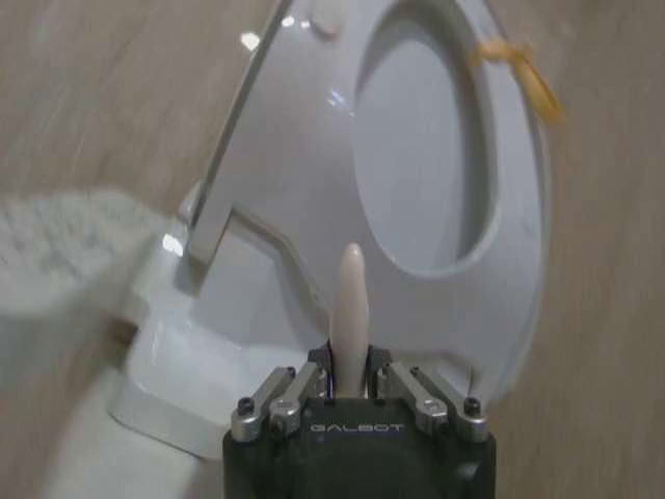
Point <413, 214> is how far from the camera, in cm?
~43.7 cm
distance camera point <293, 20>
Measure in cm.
~31.4 cm
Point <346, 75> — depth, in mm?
~332 mm
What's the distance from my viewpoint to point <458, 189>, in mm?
~461 mm
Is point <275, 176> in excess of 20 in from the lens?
no
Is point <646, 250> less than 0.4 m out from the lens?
no
